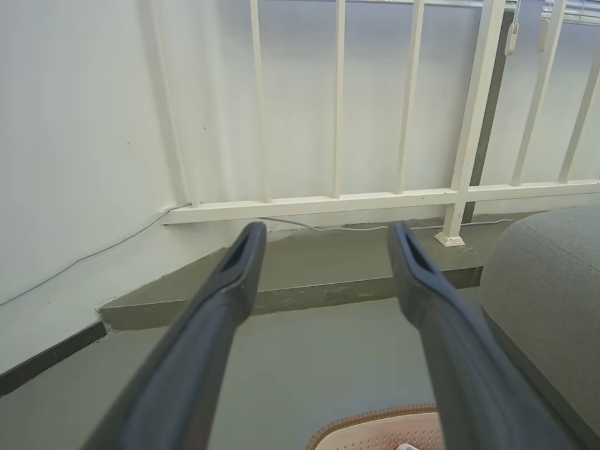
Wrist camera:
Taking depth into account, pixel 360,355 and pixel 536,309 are 36.3 cm apart.
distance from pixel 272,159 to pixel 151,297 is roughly 55.5 cm
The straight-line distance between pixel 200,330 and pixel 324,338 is 72.5 cm.
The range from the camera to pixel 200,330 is 6.9 cm.
